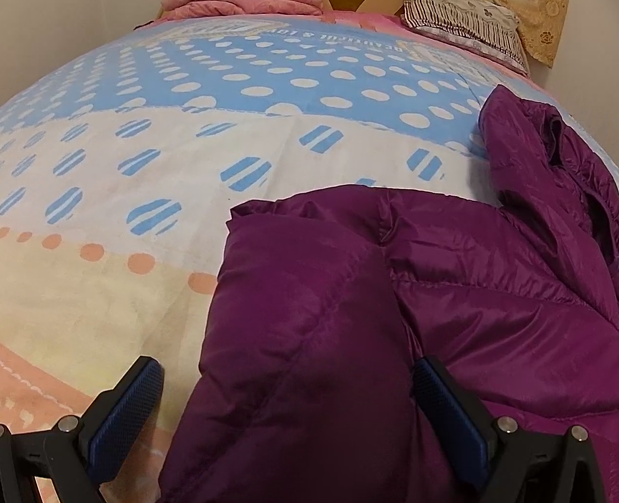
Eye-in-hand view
Input: Which is further into the scene, the point at (x=219, y=112) or the large purple puffer jacket at (x=454, y=287)?
Output: The point at (x=219, y=112)
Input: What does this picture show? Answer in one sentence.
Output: A gripper reaches toward a purple puffer jacket lying on a bed with a colourful patterned sheet, with pillows at the far end.
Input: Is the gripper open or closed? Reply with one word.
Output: Open
Input: Please report the distance between the lens and the point at (x=338, y=371).
Output: 7.5 cm
Input: Estimate depth: the bed sheet at (x=85, y=178).
Output: 15.4 cm
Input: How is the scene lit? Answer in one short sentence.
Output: It has warm, somewhat dim indoor lighting.
Input: What distance is the point at (x=139, y=187) from the camera at?
Output: 15.1 cm
